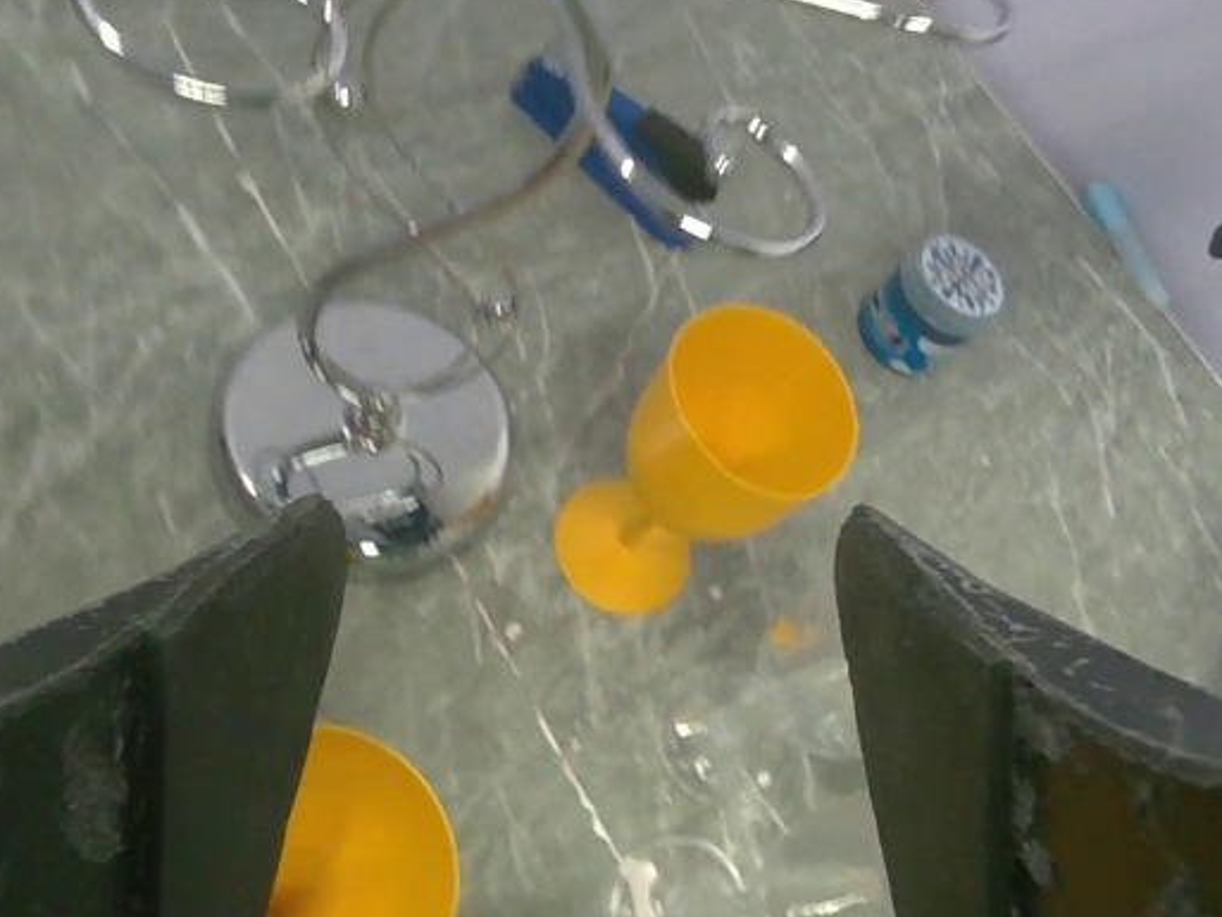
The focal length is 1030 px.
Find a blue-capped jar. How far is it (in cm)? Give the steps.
Pixel: (937, 301)
Endpoints: (878, 359), (985, 253)
Apparent size = √((985 − 878)² + (359 − 253)²) = 151 px
Real size ≈ 9.1 cm
Distance from the camera = focal length × real size ÷ apparent size = 1030 × 9.1 ÷ 151 = 62.1 cm
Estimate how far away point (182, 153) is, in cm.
55.5
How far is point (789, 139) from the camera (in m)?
0.739
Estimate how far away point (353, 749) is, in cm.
29.2
